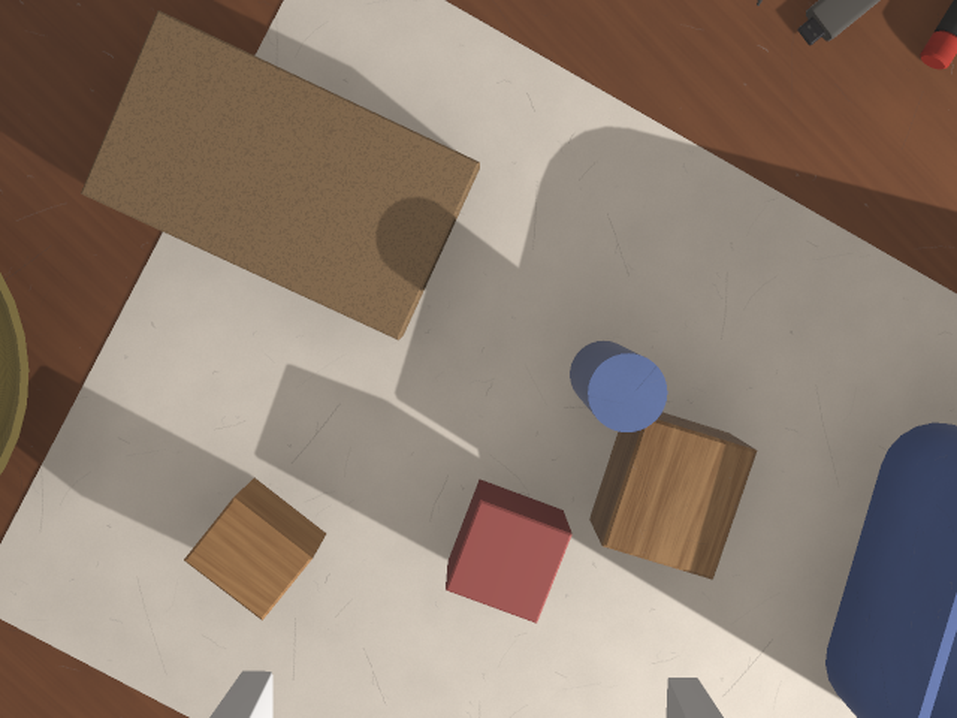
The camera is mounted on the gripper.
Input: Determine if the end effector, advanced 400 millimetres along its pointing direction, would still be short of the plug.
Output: No.
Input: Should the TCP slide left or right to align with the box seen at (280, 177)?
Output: Left.
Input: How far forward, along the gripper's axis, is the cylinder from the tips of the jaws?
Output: About 155 millimetres.
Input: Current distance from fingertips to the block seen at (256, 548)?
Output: About 197 millimetres.
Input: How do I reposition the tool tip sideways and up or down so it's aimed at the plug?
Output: 136 millimetres to the right / 167 millimetres up.
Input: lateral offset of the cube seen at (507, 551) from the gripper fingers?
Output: 13 millimetres to the right.
